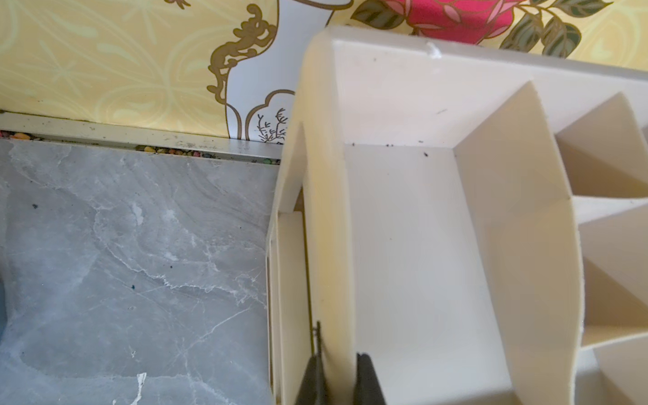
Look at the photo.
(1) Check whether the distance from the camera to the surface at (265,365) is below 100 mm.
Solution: no
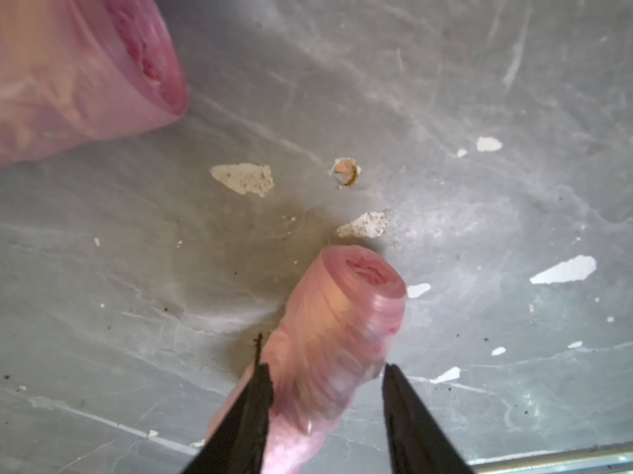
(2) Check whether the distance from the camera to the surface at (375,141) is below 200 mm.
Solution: yes
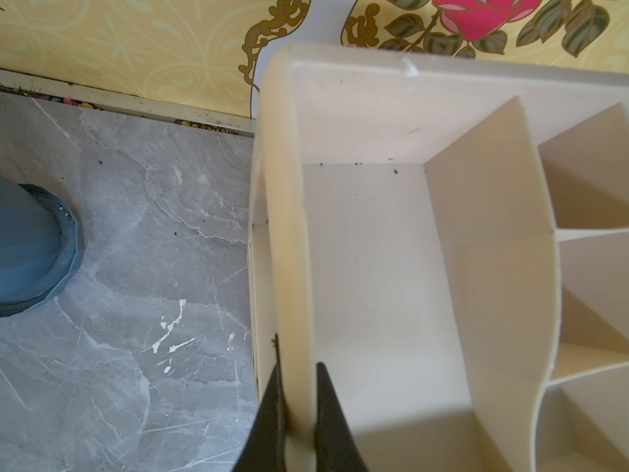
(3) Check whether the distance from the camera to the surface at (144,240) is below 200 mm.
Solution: no
